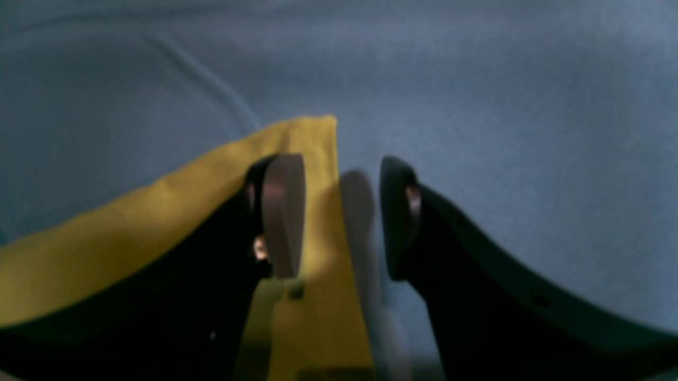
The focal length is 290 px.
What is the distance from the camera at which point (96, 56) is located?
0.156m

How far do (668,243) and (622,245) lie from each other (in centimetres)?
1.6

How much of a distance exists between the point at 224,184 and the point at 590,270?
15.7 cm

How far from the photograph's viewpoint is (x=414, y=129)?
0.413ft

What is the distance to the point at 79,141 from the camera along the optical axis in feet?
0.509

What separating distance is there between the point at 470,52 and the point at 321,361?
0.487ft

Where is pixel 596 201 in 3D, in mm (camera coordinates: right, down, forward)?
(100, 4, 112)

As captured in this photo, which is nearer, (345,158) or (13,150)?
(345,158)

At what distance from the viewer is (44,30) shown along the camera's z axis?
163 millimetres

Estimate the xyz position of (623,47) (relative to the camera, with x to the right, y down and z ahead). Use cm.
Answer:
(11.4, -5.7, 11.4)

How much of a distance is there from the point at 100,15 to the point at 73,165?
0.275ft

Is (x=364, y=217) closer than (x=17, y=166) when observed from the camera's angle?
Yes

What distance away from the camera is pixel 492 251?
0.066 meters

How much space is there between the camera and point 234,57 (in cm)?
14.2

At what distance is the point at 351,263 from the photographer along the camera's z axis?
0.127 m

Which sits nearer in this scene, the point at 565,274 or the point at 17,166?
the point at 565,274

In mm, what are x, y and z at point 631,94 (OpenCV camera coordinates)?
(115, -38, 112)

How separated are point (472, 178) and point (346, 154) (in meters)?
0.054

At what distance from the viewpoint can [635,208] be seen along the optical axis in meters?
0.110

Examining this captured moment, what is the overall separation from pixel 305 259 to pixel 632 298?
128 millimetres

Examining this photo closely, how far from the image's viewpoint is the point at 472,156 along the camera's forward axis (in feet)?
0.398
